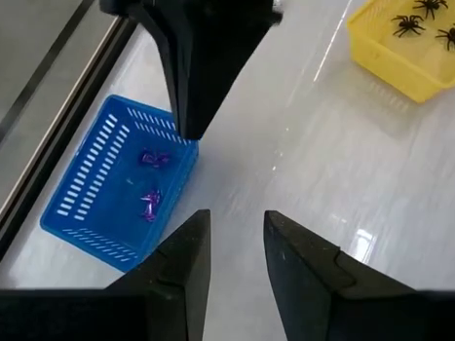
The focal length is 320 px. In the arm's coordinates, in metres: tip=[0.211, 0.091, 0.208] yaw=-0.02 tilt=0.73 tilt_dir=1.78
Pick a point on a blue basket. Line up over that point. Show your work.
Blue basket: at (94, 208)
Going straight down, the gripper lands at: (263, 264)
Error right in the picture ~ -0.182 m
Error up in the picture ~ 0.060 m
Picture right, in the arm's axes = (cos(yaw), sin(yaw)) = (cos(-0.02), sin(-0.02)) = (1.000, -0.020)
Picture up, in the arm's axes = (-sin(yaw), cos(yaw)) = (0.020, 1.000)
Move = error right * picture right + error up * picture up = -0.182 * (1.000, -0.020) + 0.060 * (0.020, 1.000) = (-0.181, 0.064) m
Goal = tip + move = (0.211, 0.091) + (-0.181, 0.064) = (0.030, 0.155) m
Distance to move = sqrt((-0.181)**2 + 0.064**2) = 0.192 m
Lined up already (within 0.02 m)? 0.192 >= 0.02, so no
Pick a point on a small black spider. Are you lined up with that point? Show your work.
Small black spider: at (408, 24)
Going straight down, the gripper lands at: (263, 264)
Error right in the picture ~ 0.175 m
Error up in the picture ~ 0.252 m
Picture right, in the arm's axes = (cos(yaw), sin(yaw)) = (cos(-0.02), sin(-0.02)) = (1.000, -0.020)
Picture up, in the arm's axes = (-sin(yaw), cos(yaw)) = (0.020, 1.000)
Move = error right * picture right + error up * picture up = 0.175 * (1.000, -0.020) + 0.252 * (0.020, 1.000) = (0.180, 0.248) m
Goal = tip + move = (0.211, 0.091) + (0.180, 0.248) = (0.391, 0.339) m
Distance to move = sqrt(0.180**2 + 0.248**2) = 0.306 m
Lined up (within 0.02 m)? 0.306 >= 0.02, so no
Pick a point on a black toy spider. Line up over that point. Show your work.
Black toy spider: at (428, 4)
Going straight down, the gripper lands at: (263, 264)
Error right in the picture ~ 0.199 m
Error up in the picture ~ 0.274 m
Picture right, in the arm's axes = (cos(yaw), sin(yaw)) = (cos(-0.02), sin(-0.02)) = (1.000, -0.020)
Picture up, in the arm's axes = (-sin(yaw), cos(yaw)) = (0.020, 1.000)
Move = error right * picture right + error up * picture up = 0.199 * (1.000, -0.020) + 0.274 * (0.020, 1.000) = (0.204, 0.270) m
Goal = tip + move = (0.211, 0.091) + (0.204, 0.270) = (0.415, 0.361) m
Distance to move = sqrt(0.204**2 + 0.270**2) = 0.338 m
Lined up already (within 0.02 m)? 0.338 >= 0.02, so no
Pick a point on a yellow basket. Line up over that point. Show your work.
Yellow basket: at (415, 68)
Going straight down, the gripper lands at: (263, 264)
Error right in the picture ~ 0.145 m
Error up in the picture ~ 0.160 m
Picture right, in the arm's axes = (cos(yaw), sin(yaw)) = (cos(-0.02), sin(-0.02)) = (1.000, -0.020)
Picture up, in the arm's axes = (-sin(yaw), cos(yaw)) = (0.020, 1.000)
Move = error right * picture right + error up * picture up = 0.145 * (1.000, -0.020) + 0.160 * (0.020, 1.000) = (0.148, 0.157) m
Goal = tip + move = (0.211, 0.091) + (0.148, 0.157) = (0.359, 0.248) m
Distance to move = sqrt(0.148**2 + 0.157**2) = 0.216 m
Lined up already (within 0.02 m)? 0.216 >= 0.02, so no
